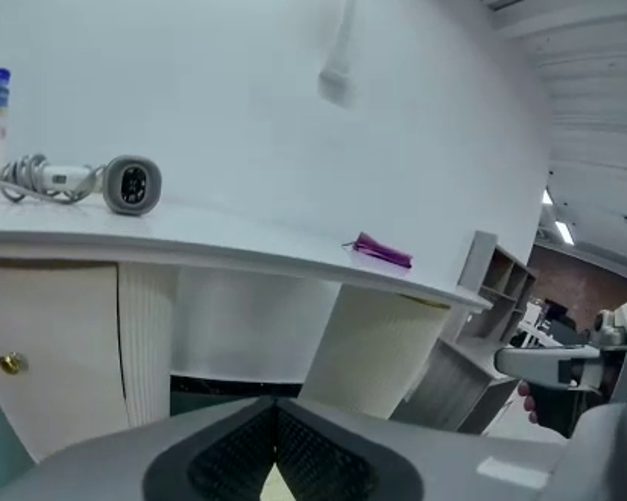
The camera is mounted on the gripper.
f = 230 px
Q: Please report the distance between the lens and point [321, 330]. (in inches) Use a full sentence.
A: Relative to the camera, point [321, 330] sits at a depth of 36.7 in.
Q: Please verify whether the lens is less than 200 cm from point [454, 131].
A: Yes.
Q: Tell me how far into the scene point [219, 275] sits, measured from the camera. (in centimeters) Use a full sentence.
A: Point [219, 275] has a depth from the camera of 73.1 cm.
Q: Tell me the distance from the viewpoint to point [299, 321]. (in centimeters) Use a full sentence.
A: The depth of point [299, 321] is 88.6 cm.
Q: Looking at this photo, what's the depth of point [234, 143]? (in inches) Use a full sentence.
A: The camera sees point [234, 143] at a depth of 27.1 in.
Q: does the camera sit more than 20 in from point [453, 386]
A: Yes.
